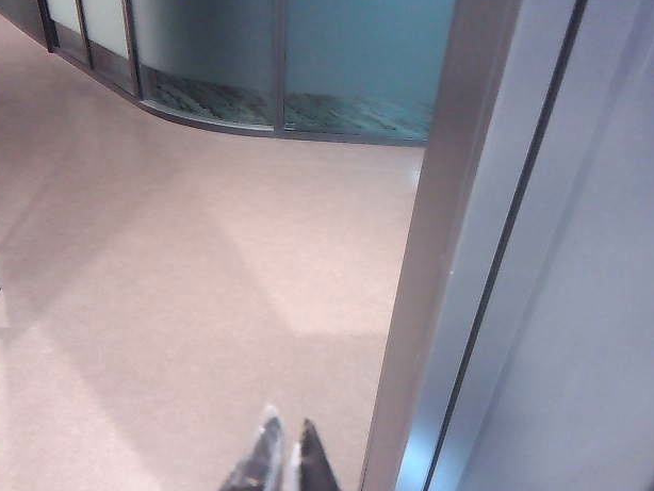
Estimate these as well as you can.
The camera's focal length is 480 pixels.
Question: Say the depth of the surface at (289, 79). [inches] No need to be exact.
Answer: The camera is 100 inches from the surface at (289, 79).

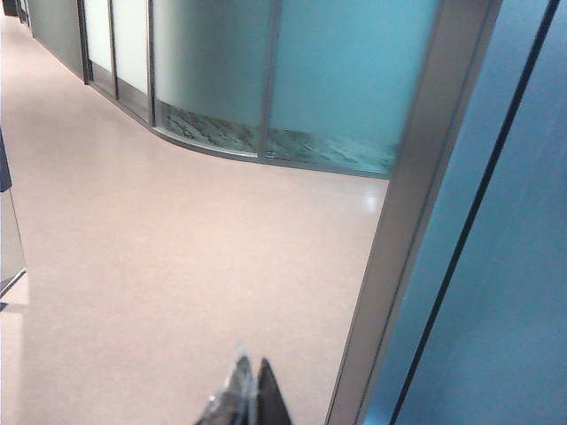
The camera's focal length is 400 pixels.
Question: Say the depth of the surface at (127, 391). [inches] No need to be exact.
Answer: The camera is 44 inches from the surface at (127, 391).

